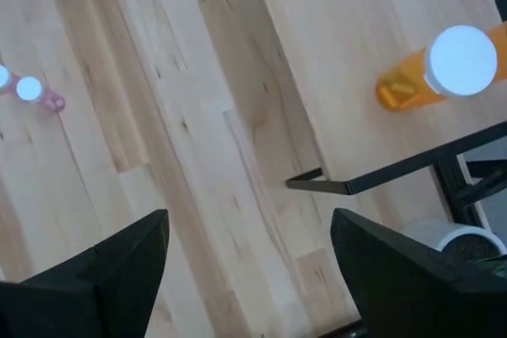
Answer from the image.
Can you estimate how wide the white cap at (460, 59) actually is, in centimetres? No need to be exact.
5 cm, roughly.
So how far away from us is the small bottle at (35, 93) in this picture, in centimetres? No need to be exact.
Approximately 33 cm.
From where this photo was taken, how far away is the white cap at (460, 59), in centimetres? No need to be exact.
19 cm, roughly.
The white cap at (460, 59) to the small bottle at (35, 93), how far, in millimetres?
They're about 381 mm apart.
